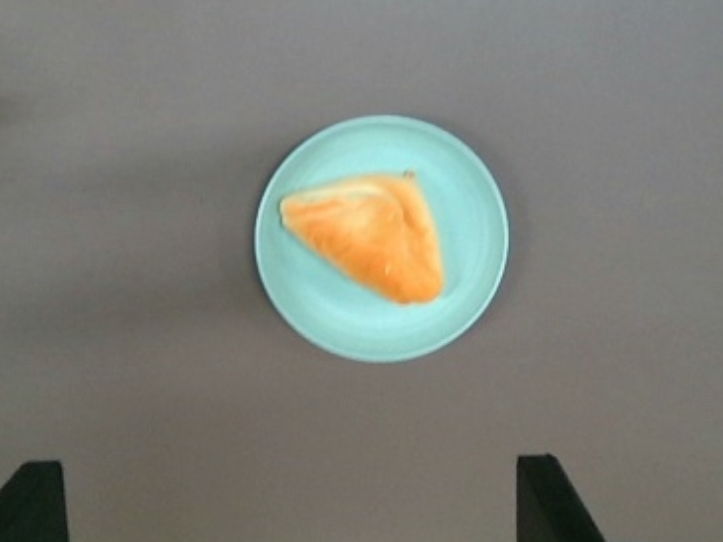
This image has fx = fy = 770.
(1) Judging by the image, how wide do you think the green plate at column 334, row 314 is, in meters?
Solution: 0.20 meters.
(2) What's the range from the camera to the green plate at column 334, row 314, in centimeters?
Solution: 63 centimeters.
